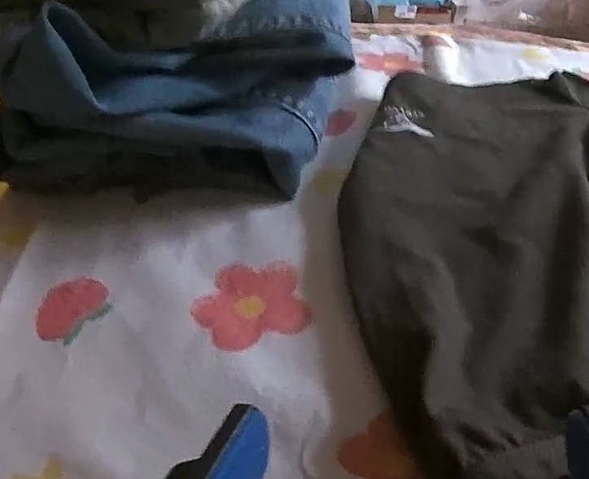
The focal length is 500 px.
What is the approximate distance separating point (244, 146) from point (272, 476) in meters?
0.129

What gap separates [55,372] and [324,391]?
101mm

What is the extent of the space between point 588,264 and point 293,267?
116 mm

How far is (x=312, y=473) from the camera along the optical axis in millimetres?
130

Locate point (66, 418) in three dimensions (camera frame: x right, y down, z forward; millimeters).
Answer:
(-80, 57, 151)

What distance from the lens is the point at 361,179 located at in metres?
0.218

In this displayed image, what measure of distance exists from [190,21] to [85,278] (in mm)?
113

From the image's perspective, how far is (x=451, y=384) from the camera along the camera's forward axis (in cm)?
13.6

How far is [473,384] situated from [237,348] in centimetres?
7.9

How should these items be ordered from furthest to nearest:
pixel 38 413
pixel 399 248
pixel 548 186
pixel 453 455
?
pixel 548 186, pixel 399 248, pixel 38 413, pixel 453 455

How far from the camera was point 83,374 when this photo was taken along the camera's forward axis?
165 mm

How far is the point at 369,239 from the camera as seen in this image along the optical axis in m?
0.190

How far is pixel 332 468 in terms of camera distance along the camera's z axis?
0.130 meters

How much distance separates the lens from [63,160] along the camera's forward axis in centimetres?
22.1

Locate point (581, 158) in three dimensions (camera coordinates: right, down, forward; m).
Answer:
(0.146, -0.045, 0.229)

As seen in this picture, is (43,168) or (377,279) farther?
(43,168)

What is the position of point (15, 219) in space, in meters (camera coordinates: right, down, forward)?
(-0.155, -0.013, 0.245)

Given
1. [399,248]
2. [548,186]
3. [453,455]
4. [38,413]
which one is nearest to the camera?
[453,455]

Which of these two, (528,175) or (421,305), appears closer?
(421,305)

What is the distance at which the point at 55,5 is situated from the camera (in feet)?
0.598

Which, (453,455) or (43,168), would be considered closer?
(453,455)

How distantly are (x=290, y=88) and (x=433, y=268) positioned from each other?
111mm

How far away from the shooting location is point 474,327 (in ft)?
0.510
